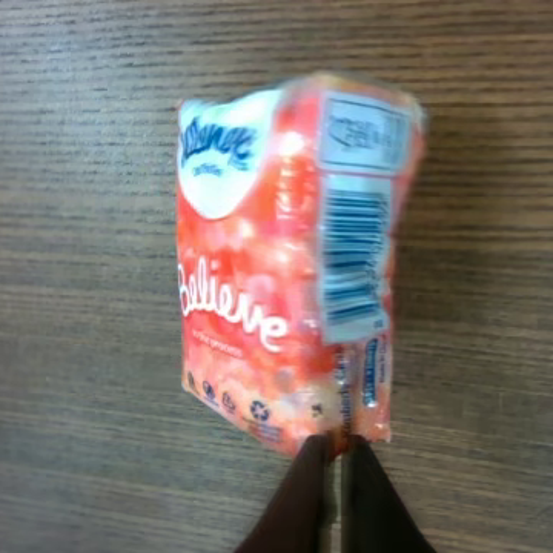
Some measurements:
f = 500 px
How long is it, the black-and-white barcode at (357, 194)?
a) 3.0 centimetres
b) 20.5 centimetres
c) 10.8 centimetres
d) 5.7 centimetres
a

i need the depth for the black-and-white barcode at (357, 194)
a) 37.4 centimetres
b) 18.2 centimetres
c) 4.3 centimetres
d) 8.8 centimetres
d

